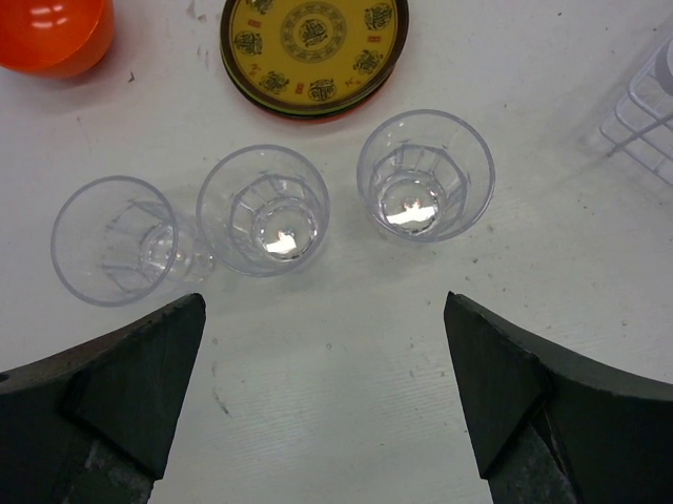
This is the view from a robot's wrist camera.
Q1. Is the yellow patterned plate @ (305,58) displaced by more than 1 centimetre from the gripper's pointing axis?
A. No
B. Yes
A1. B

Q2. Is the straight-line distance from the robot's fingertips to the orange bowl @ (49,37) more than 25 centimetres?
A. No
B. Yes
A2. B

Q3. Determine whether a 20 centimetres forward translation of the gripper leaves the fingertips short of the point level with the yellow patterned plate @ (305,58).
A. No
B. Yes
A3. B

